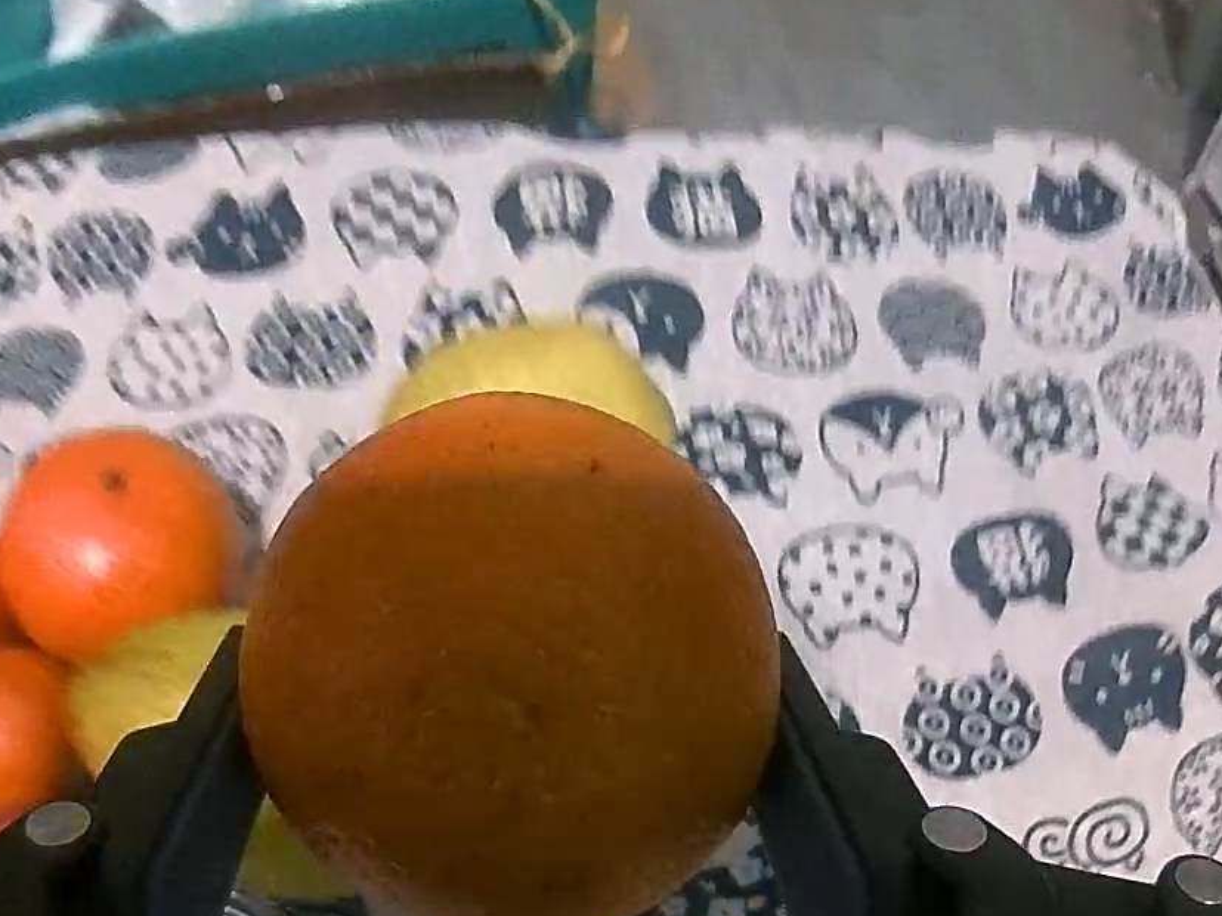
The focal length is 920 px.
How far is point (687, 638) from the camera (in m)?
0.09
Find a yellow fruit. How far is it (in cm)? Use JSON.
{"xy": [563, 355], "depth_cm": 21.5}
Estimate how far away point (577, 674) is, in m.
0.08
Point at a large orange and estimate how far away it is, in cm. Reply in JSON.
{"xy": [507, 649], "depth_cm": 8.3}
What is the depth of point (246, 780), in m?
0.09
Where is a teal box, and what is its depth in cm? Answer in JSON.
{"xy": [466, 21], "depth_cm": 43.5}
